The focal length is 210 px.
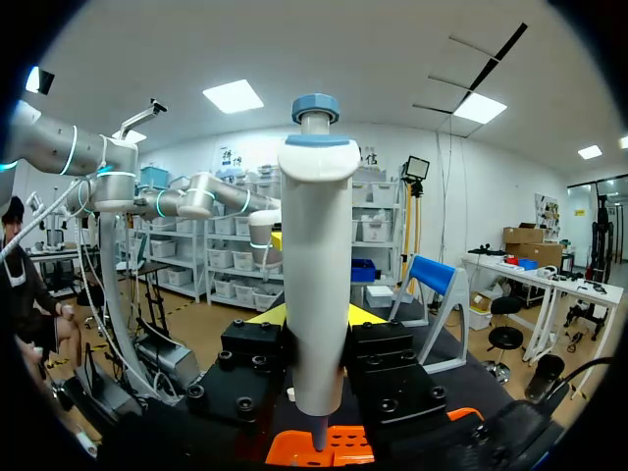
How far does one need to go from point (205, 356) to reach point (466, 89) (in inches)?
143.11

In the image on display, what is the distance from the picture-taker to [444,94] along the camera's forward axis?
1656 mm

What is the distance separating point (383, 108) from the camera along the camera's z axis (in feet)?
7.349

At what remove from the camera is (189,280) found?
2.764 metres

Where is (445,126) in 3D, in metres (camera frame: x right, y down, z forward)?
(1.874, -1.520, 2.343)

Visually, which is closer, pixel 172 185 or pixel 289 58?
pixel 289 58

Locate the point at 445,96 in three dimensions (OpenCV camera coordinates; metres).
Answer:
(1.468, -1.530, 1.678)

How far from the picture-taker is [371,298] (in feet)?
2.842

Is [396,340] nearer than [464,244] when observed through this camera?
Yes

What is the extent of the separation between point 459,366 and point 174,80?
2964 mm

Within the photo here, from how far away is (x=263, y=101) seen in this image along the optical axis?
216.9cm

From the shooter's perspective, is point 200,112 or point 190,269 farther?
point 190,269

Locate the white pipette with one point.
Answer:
(316, 295)

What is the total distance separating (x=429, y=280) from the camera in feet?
1.597

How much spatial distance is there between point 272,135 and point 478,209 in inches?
132.85

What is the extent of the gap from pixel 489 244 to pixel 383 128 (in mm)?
2166

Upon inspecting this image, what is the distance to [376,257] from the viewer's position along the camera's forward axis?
265.2 cm

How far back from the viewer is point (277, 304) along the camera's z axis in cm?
87.5
